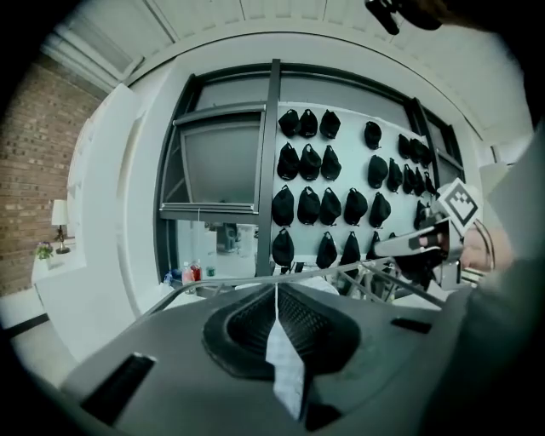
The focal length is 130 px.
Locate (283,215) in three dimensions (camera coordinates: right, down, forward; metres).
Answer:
(0.061, -0.021, 0.785)

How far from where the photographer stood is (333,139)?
33.04 inches

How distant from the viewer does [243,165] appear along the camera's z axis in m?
0.983

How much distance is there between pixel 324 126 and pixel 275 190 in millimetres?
608

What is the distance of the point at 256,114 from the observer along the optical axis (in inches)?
31.81

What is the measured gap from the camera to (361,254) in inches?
33.36

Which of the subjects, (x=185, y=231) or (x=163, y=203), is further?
(x=185, y=231)

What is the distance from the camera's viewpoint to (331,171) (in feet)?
2.644

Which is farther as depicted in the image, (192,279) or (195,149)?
(195,149)

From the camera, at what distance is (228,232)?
1.045 meters

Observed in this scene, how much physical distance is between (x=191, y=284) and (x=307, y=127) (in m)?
1.123

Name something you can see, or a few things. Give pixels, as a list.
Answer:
- checked cloth [285, 367]

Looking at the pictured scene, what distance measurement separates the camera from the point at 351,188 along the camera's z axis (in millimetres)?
837

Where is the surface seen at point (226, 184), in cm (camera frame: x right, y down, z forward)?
(-39.0, -29.6, 103.4)

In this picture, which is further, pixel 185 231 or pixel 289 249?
pixel 185 231

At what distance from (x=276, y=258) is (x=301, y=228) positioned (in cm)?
26.8

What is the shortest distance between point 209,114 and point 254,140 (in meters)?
0.426

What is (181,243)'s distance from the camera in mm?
1085
